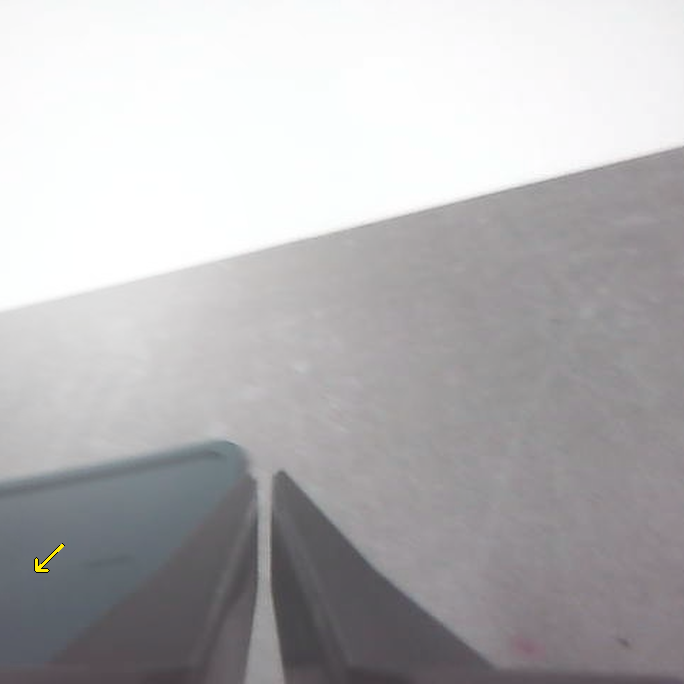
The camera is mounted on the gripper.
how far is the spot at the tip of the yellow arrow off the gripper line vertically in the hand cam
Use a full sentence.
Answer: Viewed through the wrist-mounted camera, the spot at the tip of the yellow arrow is displaced vertically from the gripper's boresight by 19.1 cm down.
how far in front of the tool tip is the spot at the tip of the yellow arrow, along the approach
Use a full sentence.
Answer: The forward offset of the spot at the tip of the yellow arrow from the gripper's fingertips along the gripper's pointing direction is 20.0 cm.
